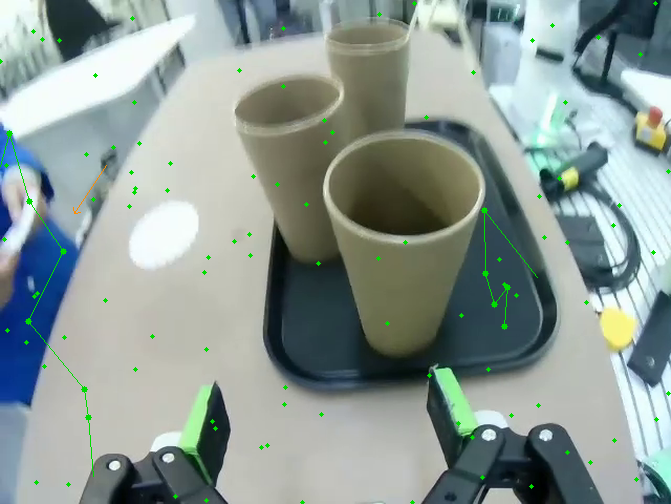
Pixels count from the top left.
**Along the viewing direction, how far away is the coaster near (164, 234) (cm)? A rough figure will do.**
Approximately 43 cm

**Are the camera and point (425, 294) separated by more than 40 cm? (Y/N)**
N

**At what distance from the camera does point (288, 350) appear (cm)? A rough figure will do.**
Approximately 32 cm

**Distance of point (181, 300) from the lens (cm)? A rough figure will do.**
Approximately 37 cm

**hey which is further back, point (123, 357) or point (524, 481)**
Point (123, 357)

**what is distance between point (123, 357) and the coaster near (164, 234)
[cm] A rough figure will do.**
Approximately 16 cm

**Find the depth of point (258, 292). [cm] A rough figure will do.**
Approximately 37 cm

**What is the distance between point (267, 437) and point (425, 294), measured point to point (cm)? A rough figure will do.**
Approximately 17 cm

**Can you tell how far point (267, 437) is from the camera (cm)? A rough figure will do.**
Approximately 28 cm

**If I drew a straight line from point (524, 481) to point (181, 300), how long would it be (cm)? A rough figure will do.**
Approximately 35 cm

